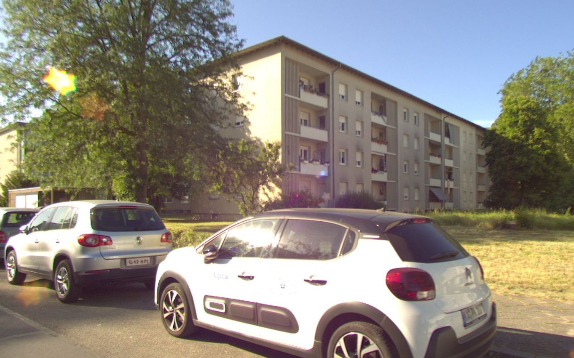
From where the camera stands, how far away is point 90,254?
630 cm

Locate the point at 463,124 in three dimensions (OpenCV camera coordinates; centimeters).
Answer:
(2458, -739, 5937)

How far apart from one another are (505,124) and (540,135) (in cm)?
313

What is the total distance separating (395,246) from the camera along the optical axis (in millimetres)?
3200

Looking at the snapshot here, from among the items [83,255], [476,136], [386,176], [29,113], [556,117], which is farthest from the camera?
[476,136]

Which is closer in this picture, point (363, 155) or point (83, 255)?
point (83, 255)

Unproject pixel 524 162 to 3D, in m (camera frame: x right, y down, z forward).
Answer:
(21.52, -1.45, 38.40)

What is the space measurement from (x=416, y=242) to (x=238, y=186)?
23.0 metres

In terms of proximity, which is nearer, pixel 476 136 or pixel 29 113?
pixel 29 113

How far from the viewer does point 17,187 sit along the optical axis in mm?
42383

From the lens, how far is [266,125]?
31202 millimetres

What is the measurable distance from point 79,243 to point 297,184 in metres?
25.8

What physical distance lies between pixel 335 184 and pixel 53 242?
29341 millimetres

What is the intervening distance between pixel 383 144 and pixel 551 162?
15.3 metres

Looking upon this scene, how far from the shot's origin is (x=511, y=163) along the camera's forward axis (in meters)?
40.1

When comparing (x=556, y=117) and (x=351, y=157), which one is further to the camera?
(x=556, y=117)

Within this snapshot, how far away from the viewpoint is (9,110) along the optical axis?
19.0 metres

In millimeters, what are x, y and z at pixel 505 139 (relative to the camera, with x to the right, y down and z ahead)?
(20750, -3642, 40471)

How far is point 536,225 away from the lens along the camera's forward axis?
17246 mm

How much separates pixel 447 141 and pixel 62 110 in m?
46.3

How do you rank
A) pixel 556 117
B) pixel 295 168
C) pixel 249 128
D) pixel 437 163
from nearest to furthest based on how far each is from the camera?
pixel 295 168
pixel 249 128
pixel 437 163
pixel 556 117

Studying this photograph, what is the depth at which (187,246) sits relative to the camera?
5.28 metres

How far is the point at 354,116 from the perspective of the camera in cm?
3784
